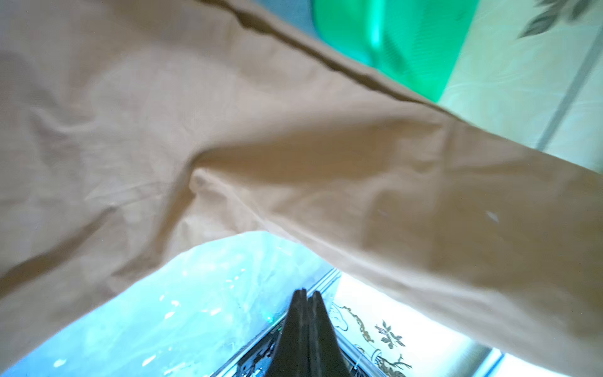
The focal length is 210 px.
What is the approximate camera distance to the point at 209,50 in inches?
6.28

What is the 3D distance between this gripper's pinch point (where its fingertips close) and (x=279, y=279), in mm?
342

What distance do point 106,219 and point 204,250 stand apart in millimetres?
106

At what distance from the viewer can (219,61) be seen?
0.165 metres

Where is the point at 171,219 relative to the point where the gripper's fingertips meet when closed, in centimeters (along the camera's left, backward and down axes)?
(11.7, -9.1, -2.1)

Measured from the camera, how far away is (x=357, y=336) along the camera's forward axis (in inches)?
28.98

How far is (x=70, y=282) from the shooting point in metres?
0.153

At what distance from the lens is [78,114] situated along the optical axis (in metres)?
0.125

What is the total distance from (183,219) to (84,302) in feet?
0.294

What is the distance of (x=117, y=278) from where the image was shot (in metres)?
0.178

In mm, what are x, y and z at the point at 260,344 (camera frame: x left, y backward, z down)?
(85, -423, 304)

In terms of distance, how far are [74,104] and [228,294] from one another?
0.271 metres

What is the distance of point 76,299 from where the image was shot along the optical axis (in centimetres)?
16.1

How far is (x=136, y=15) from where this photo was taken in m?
0.127

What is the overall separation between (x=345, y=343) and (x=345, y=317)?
0.084 m

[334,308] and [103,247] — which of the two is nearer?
[103,247]

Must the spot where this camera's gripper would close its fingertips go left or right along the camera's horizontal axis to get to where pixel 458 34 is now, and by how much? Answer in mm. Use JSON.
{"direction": "right", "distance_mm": 290}

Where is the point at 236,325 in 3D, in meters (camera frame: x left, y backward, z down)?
(0.111, -0.354, 0.225)

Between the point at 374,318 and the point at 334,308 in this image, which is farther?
the point at 334,308

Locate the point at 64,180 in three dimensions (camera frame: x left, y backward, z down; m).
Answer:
(0.148, -0.130, -0.001)

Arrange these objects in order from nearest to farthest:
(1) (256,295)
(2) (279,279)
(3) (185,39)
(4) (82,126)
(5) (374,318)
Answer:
(4) (82,126), (3) (185,39), (1) (256,295), (2) (279,279), (5) (374,318)

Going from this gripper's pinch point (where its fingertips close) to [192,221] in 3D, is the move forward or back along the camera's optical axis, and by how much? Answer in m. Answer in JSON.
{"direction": "forward", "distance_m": 0.106}

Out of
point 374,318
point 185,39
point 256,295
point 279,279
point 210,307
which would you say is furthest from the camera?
point 374,318

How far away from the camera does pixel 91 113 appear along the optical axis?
0.128m

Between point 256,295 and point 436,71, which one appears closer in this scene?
point 256,295

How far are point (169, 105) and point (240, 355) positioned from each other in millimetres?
422

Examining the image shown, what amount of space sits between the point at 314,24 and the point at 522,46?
44.5 cm
